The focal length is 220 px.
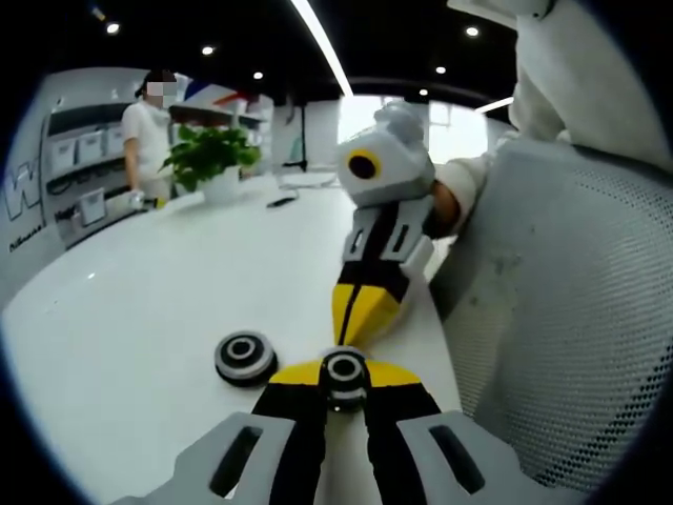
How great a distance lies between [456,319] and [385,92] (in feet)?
18.533

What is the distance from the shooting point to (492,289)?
0.166m

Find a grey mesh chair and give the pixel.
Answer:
(568,317)

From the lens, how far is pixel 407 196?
0.566ft

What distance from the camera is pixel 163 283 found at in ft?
0.741

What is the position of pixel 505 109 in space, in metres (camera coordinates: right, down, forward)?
(4.010, -3.641, 3.451)

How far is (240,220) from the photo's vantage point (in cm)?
47.9

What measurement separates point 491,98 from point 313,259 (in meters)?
5.415

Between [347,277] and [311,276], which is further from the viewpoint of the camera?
[311,276]

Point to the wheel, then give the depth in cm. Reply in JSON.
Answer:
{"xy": [344, 368], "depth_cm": 11.5}

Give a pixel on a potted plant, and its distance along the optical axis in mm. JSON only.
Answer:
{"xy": [216, 162], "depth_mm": 585}

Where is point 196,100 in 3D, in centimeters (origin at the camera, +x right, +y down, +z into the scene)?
(-223.0, -241.8, 223.2)

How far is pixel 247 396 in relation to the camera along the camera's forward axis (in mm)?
115

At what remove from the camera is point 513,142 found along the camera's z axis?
0.513 feet

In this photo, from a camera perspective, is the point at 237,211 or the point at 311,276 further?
the point at 237,211

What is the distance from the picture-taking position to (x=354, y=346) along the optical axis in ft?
0.474

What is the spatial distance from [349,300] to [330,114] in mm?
5548

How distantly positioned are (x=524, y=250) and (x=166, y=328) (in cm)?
32.7

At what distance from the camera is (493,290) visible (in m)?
0.164
